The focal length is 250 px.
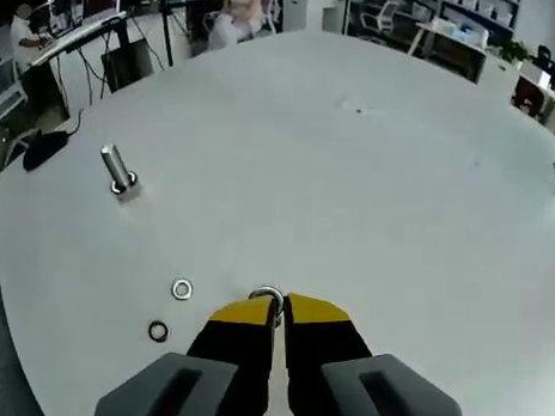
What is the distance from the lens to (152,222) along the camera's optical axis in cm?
23.7

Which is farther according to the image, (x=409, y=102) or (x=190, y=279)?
(x=409, y=102)

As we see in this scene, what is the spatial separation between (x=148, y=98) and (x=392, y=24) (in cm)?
464.0

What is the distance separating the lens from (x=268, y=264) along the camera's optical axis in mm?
214

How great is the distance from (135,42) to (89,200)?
196.4cm

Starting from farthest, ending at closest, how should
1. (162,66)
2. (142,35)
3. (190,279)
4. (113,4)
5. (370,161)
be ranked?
(162,66)
(142,35)
(113,4)
(370,161)
(190,279)

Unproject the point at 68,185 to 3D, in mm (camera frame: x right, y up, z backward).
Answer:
(-294, 22, -265)

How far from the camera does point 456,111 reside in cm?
42.5

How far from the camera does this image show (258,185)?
272 millimetres

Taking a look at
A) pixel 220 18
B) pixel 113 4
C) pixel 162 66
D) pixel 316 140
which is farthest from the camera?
pixel 162 66

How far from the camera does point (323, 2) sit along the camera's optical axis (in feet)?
8.597

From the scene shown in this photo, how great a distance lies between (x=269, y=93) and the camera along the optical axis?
41.5 centimetres

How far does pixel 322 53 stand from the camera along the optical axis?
1.973ft

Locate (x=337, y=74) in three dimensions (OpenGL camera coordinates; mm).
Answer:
(136, 292, -491)

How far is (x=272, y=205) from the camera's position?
256 millimetres

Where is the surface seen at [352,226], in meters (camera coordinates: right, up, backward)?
(0.073, -0.019, -0.240)

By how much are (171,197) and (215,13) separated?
2.600m

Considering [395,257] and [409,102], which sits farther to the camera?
[409,102]

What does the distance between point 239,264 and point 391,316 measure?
0.137 metres

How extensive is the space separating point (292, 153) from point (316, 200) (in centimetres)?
7.8

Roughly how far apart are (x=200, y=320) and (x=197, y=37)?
2.551 m

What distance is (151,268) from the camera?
20.5 cm

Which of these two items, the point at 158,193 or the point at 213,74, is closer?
the point at 158,193
